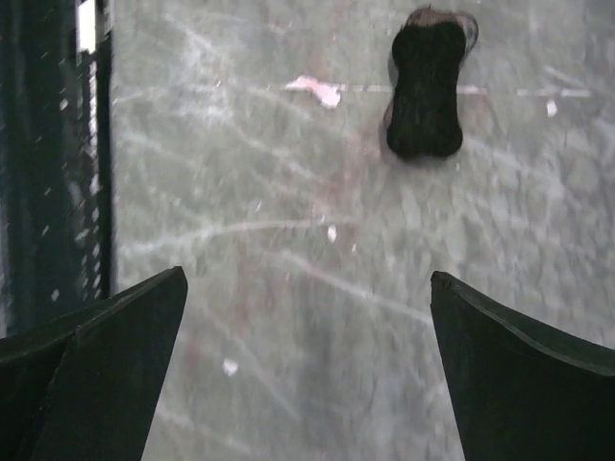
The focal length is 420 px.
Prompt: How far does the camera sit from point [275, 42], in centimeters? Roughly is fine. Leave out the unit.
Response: 24

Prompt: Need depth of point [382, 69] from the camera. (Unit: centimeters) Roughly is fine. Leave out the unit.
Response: 23

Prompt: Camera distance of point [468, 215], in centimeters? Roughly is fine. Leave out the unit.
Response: 24

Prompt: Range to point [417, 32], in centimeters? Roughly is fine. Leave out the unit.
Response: 21

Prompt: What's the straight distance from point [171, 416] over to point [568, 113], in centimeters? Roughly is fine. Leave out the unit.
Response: 30

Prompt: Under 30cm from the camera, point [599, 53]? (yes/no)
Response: yes

